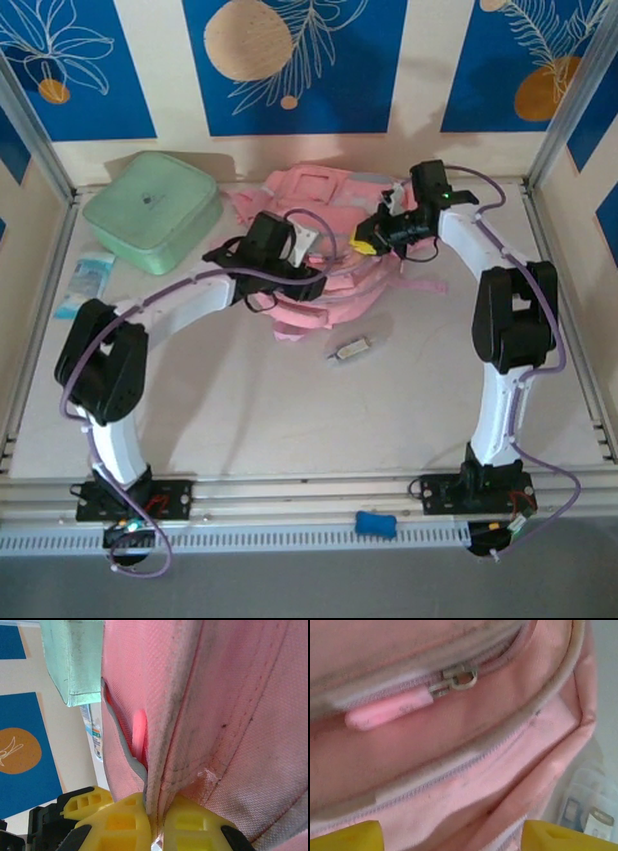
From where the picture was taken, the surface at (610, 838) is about 246mm away.
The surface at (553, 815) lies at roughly 235mm from the camera.
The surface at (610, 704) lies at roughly 278mm from the camera.
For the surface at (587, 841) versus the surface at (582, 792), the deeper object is the surface at (582, 792).
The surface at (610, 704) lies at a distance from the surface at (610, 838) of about 119mm.
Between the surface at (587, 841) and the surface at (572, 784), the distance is 179mm.
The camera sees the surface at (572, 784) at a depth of 246mm.
